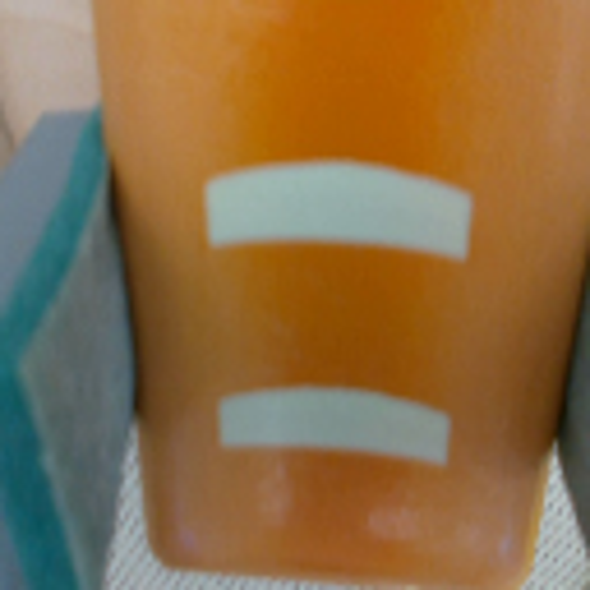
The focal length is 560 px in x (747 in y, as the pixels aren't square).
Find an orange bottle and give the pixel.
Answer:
[334,278]

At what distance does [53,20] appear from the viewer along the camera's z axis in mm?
94

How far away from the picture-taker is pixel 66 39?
9.4cm

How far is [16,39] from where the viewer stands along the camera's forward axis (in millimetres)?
93
